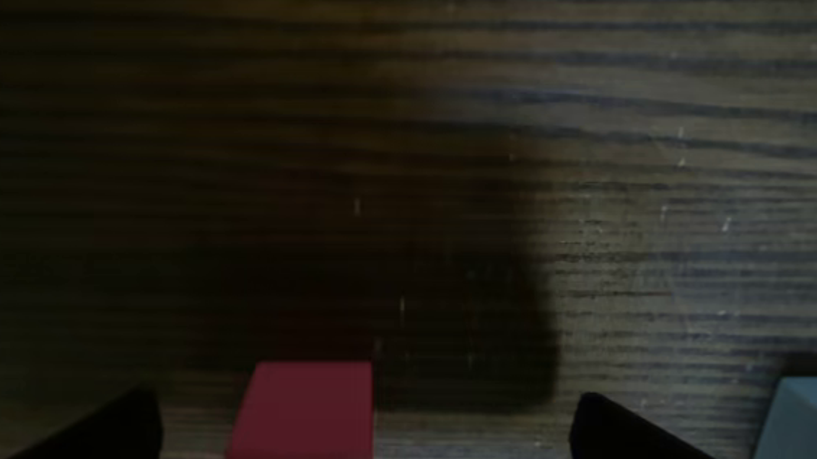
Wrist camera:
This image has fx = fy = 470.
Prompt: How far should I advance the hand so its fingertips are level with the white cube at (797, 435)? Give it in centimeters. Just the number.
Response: 0.6

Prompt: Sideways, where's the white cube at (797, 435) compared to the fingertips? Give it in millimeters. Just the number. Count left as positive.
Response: -92

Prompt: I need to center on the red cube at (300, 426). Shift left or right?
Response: left

